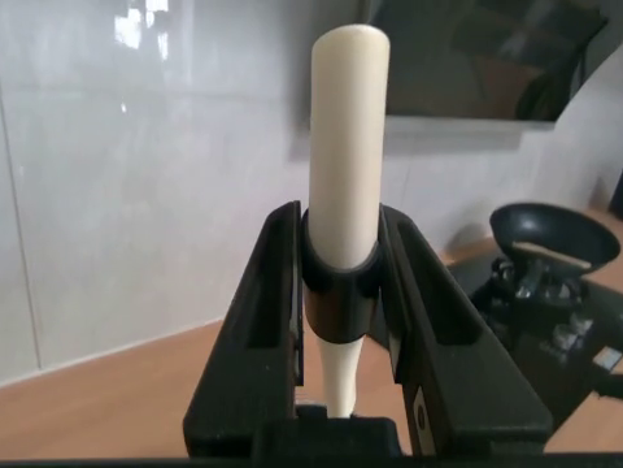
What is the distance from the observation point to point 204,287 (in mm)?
773

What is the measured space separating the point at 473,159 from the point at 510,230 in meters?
0.204

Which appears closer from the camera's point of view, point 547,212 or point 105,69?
point 105,69

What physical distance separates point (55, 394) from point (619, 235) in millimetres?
1636

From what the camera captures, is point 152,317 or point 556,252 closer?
point 152,317

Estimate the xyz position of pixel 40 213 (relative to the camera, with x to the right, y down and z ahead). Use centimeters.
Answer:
(-35.5, -2.7, 54.4)

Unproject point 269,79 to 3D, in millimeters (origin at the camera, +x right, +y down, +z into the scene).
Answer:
(-70, -252, 691)

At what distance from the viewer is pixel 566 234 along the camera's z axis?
3.451 ft

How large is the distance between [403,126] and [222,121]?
32.4cm

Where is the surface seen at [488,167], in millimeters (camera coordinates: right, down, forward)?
(471, -179, 1131)

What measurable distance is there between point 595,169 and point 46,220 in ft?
5.901

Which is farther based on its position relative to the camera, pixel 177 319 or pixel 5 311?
pixel 177 319

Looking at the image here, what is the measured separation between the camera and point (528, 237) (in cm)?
107.7

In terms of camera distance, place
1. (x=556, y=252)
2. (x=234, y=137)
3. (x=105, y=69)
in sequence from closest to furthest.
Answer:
(x=105, y=69) → (x=234, y=137) → (x=556, y=252)

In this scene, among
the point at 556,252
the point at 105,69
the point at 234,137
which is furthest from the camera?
the point at 556,252

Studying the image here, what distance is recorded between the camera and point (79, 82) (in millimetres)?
515

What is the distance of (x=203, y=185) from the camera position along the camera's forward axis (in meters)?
0.687

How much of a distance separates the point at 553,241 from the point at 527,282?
25.1 centimetres

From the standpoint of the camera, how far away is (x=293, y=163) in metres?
0.792

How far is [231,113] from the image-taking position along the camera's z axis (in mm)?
671

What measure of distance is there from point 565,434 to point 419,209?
54.9 centimetres

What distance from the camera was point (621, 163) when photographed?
1754 millimetres

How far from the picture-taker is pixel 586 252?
39.01 inches
